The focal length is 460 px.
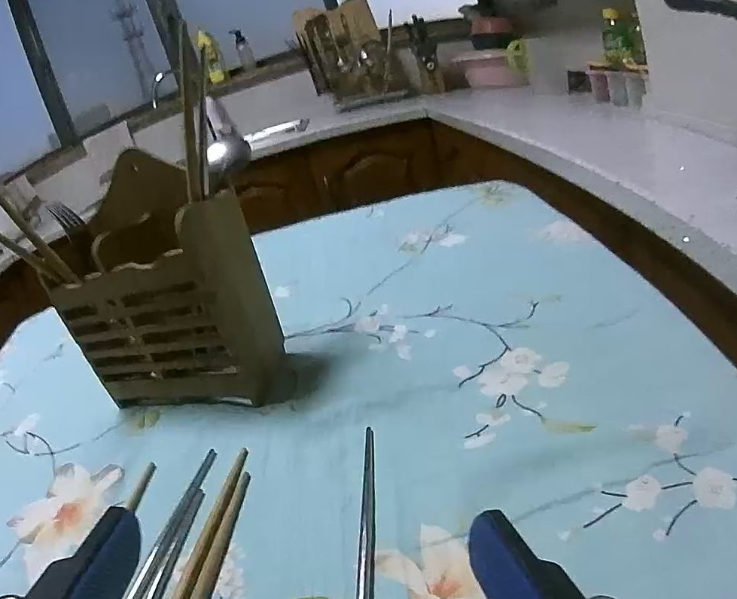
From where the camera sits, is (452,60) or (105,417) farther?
(452,60)

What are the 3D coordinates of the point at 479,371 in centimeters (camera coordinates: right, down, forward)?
(6.9, 4.3, 28.0)

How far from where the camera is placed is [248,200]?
130.4 cm

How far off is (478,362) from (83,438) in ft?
0.996

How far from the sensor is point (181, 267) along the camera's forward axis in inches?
10.03

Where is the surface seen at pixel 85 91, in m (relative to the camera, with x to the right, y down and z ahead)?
(-1.225, -1.030, 1.695)

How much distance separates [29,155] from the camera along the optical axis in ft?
5.770

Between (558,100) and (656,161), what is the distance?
0.619m

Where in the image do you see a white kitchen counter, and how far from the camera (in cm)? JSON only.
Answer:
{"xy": [594, 140], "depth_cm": 55.6}

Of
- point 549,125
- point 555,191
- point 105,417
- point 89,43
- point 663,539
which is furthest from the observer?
point 89,43

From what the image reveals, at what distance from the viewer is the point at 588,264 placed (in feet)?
1.222

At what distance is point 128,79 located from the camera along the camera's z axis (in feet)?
5.595

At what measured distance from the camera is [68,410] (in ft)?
1.147

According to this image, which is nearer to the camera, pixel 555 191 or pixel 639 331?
pixel 639 331

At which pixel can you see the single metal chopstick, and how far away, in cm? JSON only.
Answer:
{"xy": [364, 585], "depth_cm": 17.0}

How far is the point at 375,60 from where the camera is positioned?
1.478m

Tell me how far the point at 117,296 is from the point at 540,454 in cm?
27.2

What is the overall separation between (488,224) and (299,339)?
24.8 cm

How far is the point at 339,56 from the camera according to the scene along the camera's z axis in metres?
1.451
